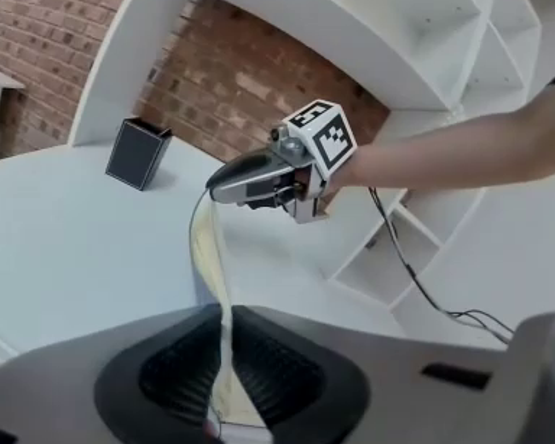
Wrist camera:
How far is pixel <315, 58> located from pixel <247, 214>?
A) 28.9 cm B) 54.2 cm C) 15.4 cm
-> B) 54.2 cm
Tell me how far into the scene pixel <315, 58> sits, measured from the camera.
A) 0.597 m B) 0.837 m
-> A) 0.597 m
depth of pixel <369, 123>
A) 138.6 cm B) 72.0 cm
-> B) 72.0 cm
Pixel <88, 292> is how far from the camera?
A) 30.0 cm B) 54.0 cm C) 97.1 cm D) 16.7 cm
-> D) 16.7 cm
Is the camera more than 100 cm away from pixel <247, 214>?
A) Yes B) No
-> B) No
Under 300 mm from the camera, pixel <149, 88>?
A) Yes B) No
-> B) No
